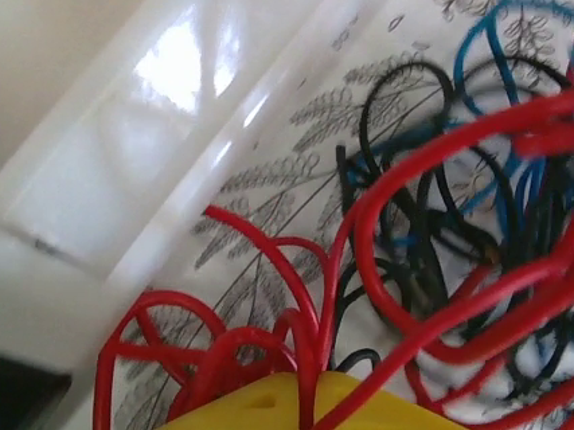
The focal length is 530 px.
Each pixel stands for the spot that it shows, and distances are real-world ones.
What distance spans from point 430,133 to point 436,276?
3.2 cm

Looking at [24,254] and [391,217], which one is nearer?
[24,254]

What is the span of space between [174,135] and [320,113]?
0.046 metres

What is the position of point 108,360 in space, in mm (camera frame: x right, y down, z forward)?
(-36, 29, 105)

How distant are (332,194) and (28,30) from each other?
0.079 m

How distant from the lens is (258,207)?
11.6 centimetres

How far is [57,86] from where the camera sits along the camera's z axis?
0.389ft

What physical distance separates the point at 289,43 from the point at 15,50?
70 millimetres

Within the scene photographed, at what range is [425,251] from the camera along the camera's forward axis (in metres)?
0.112

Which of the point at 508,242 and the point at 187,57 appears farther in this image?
the point at 508,242

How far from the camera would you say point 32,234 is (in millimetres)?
73

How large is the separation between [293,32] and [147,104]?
0.028 m

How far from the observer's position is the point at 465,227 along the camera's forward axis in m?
0.115

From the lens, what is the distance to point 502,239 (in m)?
0.114

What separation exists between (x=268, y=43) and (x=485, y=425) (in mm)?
88

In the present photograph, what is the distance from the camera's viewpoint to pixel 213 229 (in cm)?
11.5

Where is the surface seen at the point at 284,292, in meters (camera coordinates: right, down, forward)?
(-0.001, 0.017, 0.114)

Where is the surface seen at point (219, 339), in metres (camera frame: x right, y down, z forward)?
(-0.013, 0.023, 0.099)

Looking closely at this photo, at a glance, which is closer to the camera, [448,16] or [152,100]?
[152,100]

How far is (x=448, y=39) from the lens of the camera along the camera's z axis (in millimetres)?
122

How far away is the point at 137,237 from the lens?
8.2 centimetres
